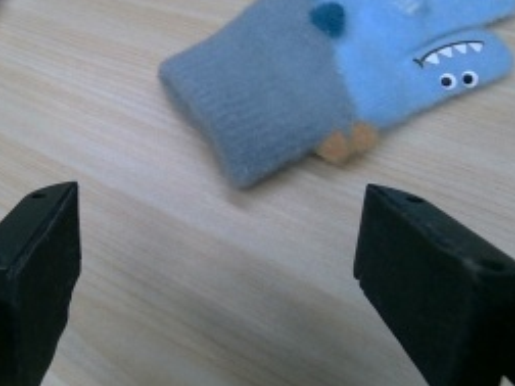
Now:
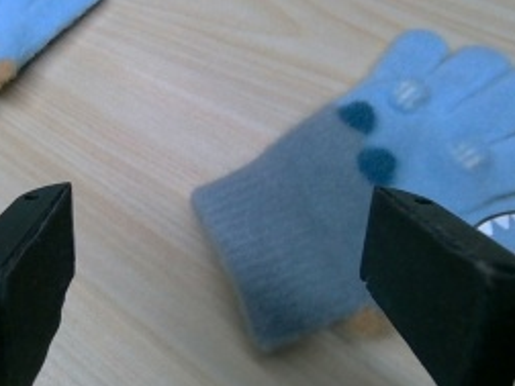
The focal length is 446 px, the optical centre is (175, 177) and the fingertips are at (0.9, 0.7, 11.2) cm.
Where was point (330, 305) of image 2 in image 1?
[300, 132]
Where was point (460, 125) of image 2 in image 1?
out of view
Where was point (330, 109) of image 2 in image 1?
out of view
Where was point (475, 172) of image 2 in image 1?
[415, 16]
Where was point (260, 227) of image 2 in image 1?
[227, 78]
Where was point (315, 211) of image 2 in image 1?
[276, 67]
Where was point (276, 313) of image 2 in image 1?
[249, 143]
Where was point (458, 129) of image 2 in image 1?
out of view
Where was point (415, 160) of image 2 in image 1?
[362, 15]
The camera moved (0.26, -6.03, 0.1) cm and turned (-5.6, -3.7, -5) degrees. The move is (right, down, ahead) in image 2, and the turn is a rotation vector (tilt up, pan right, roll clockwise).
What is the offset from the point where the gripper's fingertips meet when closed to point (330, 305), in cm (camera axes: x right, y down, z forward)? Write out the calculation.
Same point in image 1: (300, 132)
Lens distortion: small
With the camera's turn undone = (300, 132) rotated by (5.6, 3.7, 5) degrees = (339, 99)
Shift in y = 99 - 305 = -206 px
Pixels from centre = 99 - 177 = -78 px
Depth = (focal length × move down - pixels from centre × move ahead) / shift = (446 × (-6.03) - (-78) × 0.1) / (-206) = (-2689.38 - (-7.8)) / (-206) = -2681.58 / (-206) = 13.0 cm
Right of the camera = (x - centre x) × depth / focal length = (330 - 175) × 13.0 / 446 = 4.5 cm
Down from the camera = (y - centre y) × depth / focal length = (305 - 177) × 13.0 / 446 = 3.7 cm
From the fingertips = (right, down, depth) - fingertips = (4.5, 3.7, 13.0) - (0.9, 0.7, 11.2) = (3.6, 3.0, 1.8) cm
Between the fingers? no
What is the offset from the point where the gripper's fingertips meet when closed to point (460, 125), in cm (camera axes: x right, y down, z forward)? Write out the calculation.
Same point in image 1: out of view, so can't triangulate
Depth by eye ≈ 14.6 cm
Right of the camera ≈ 9.5 cm
Down from the camera ≈ -1.7 cm
From the fingertips = (right, down, depth) - fingertips = (9.5, -1.7, 14.6) - (0.9, 0.7, 11.2) = (8.6, -2.4, 3.4) cm
Between the fingers? no
